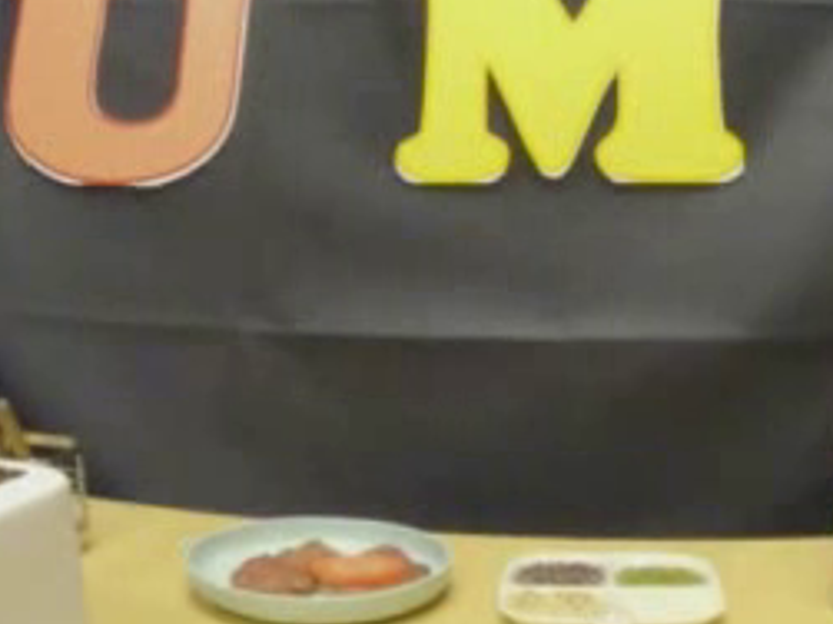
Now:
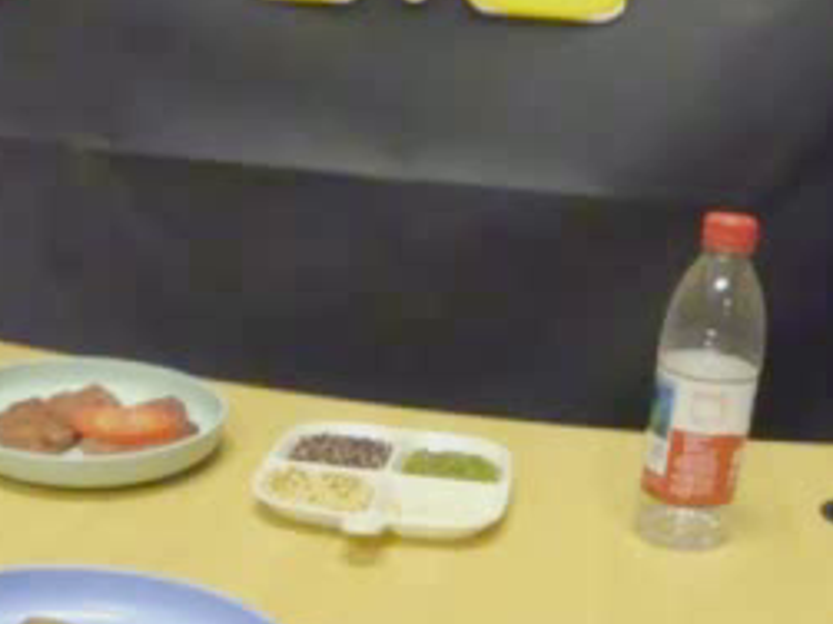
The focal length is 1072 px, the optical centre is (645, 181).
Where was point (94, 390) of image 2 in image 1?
[314, 544]
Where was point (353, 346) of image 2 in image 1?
[531, 490]
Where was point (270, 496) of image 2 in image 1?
[516, 613]
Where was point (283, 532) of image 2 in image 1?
out of view
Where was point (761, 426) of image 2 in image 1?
out of view
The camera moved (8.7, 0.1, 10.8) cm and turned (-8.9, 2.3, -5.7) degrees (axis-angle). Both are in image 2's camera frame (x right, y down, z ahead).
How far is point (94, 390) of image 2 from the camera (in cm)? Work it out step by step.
Same point in image 1: (314, 544)
Lens distortion: too large to triangulate
Estimated depth ≈ 70.2 cm
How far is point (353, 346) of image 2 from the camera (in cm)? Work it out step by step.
Same point in image 1: (531, 490)
Lens distortion: too large to triangulate
Estimated depth ≈ 93.8 cm
